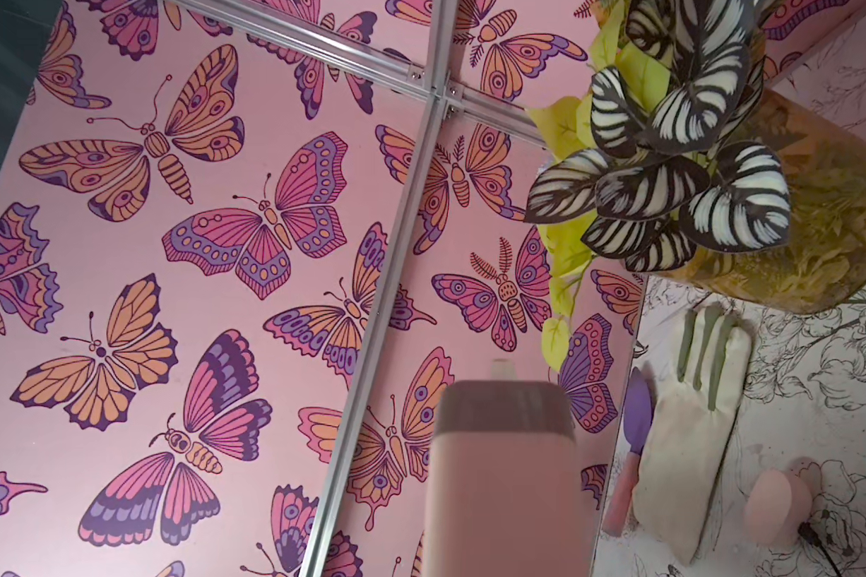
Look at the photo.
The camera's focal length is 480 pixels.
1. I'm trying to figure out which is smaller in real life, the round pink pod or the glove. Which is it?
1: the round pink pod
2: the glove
1
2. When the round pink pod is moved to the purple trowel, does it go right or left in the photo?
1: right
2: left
2
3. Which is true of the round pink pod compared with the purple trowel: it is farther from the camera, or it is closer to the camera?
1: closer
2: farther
1
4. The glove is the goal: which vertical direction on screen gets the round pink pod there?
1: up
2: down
1
